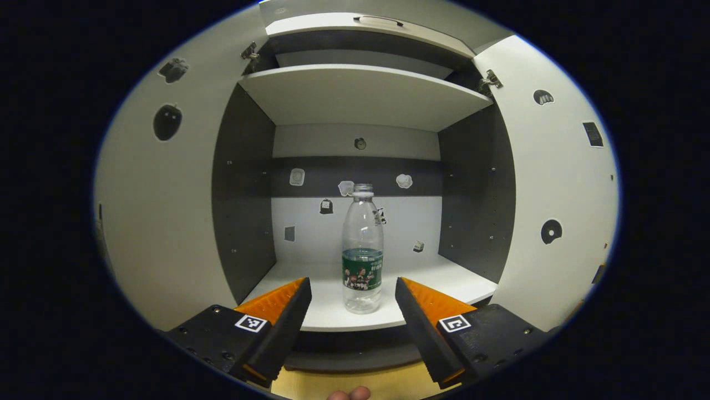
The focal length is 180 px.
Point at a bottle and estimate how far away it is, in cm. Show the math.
Location: (363, 238)
Endpoints: (342, 248), (382, 249)
Size in the image = √((382 - 342)² + (249 - 248)²) = 40 px
Physical size ≈ 5.6 cm
Depth = focal length × physical size / size in the image = 180 × 5.6 / 40 = 25.2 cm
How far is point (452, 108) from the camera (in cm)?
30.5
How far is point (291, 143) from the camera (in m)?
0.43
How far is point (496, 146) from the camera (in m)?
0.25
